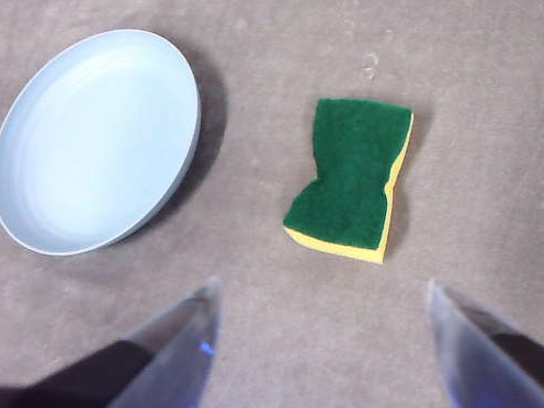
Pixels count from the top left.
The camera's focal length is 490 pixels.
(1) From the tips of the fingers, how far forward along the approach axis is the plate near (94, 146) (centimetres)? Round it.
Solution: Roughly 30 centimetres.
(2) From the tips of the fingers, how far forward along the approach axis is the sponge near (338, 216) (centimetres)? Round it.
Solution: Roughly 17 centimetres.
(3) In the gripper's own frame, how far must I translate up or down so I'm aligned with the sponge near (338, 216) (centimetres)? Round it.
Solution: 5 centimetres down.
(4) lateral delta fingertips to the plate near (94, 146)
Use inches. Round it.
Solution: 8 inches left.
